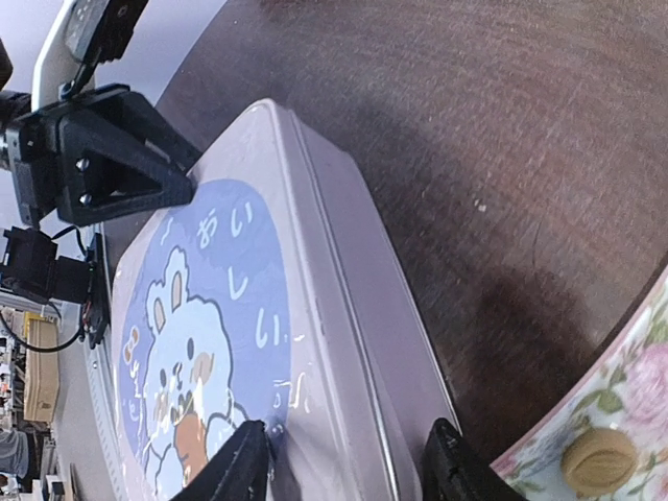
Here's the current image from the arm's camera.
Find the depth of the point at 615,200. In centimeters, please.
~10.2 cm

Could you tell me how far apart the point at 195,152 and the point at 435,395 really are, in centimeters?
~17.4 cm

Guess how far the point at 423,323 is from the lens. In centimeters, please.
~13.9 cm

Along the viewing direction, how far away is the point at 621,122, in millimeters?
~104 mm

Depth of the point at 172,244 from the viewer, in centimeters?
~17.2 cm

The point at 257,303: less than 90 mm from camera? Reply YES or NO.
NO

